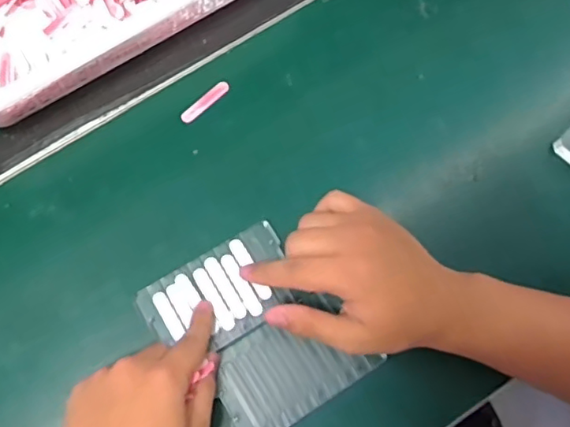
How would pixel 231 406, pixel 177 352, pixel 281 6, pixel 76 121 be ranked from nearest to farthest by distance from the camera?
1. pixel 177 352
2. pixel 231 406
3. pixel 76 121
4. pixel 281 6

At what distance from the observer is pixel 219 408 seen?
0.42 meters

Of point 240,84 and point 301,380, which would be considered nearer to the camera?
point 301,380

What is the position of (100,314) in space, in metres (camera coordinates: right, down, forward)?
(-0.143, 0.078, 0.426)

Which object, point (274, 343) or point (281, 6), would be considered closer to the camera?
point (274, 343)

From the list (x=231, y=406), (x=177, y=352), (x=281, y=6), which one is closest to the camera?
(x=177, y=352)

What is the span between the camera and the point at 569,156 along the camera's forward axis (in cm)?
49.7

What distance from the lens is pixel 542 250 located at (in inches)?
19.12

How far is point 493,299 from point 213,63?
0.962ft

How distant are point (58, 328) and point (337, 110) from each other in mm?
290

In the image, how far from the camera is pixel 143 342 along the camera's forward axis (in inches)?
16.66

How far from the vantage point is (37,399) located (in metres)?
0.41

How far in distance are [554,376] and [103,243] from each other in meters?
0.33

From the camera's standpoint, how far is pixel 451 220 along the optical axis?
47.8 centimetres

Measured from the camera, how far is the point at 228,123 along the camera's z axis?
19.07 inches

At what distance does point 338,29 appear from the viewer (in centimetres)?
51.7

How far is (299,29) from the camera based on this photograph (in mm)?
513

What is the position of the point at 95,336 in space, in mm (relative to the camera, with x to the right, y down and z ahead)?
(-145, 94, 422)

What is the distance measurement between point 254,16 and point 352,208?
0.703 ft

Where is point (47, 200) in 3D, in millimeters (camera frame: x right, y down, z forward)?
(-197, -10, 447)

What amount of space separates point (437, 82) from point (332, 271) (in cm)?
22.7

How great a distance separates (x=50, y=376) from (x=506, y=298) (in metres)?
0.33
